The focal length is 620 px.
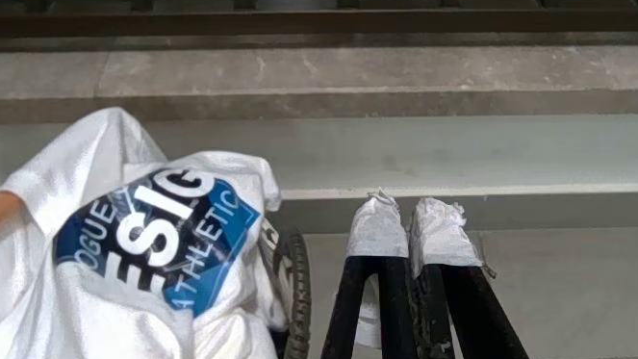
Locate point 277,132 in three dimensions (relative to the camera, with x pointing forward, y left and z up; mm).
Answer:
(863, 55, 64)

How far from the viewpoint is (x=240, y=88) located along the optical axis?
0.800 metres

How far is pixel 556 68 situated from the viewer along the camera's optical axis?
0.801 m

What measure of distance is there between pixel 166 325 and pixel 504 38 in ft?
2.017

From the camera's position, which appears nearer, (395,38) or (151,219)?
(151,219)

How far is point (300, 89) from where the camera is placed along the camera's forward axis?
2.603 ft

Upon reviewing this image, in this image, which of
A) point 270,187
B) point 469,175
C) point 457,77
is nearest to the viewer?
point 270,187

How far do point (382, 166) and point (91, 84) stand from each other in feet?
1.313

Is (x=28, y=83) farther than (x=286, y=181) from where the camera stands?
No

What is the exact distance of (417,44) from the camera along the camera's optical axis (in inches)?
33.00

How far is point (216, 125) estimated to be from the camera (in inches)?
33.42

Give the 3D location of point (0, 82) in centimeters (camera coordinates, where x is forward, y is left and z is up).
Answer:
(81.7, 39.7, 12.0)

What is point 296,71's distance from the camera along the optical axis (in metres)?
0.816

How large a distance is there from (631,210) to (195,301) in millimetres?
753

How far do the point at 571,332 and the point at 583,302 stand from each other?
0.195 feet

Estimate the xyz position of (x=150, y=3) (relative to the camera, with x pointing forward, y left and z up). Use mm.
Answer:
(819, 209, 220)

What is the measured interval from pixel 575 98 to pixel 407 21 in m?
0.235

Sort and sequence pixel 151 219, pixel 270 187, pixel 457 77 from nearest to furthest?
pixel 151 219
pixel 270 187
pixel 457 77

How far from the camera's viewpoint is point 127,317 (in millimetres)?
392

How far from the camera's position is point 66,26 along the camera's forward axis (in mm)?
826

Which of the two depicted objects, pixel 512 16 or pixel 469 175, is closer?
pixel 512 16

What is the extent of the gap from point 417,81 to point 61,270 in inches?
20.18

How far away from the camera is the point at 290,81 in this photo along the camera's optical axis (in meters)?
0.805
